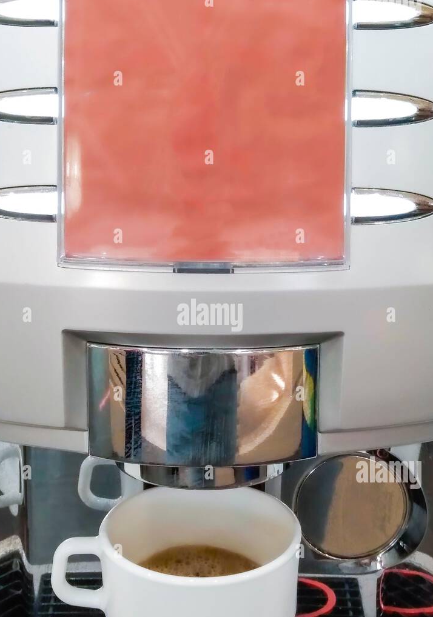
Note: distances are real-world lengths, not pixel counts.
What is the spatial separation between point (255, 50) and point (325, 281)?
10cm

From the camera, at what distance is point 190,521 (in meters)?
0.43

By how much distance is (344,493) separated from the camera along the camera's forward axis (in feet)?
1.43

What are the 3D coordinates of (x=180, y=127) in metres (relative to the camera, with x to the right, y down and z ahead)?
(-0.02, -0.08, 0.29)

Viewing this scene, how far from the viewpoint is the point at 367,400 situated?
30cm

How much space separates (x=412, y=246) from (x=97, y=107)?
0.15m

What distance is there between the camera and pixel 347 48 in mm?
306

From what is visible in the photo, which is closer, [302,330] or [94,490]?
[302,330]

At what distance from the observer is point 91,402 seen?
1.01 ft

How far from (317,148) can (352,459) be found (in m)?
0.21

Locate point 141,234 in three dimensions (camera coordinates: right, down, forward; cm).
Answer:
(-3, -3, 30)

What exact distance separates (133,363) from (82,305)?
33 mm

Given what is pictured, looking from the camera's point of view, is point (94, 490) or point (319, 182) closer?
point (319, 182)

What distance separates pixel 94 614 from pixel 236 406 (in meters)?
0.23

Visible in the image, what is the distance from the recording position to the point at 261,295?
29cm

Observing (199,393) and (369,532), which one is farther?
(369,532)

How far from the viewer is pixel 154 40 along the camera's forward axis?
29cm

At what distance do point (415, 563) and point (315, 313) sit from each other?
21cm

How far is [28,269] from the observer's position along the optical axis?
0.98ft

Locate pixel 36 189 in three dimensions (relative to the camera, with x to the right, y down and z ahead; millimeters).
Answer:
(-79, -52, 305)

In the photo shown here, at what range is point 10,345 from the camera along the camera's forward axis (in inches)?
12.0
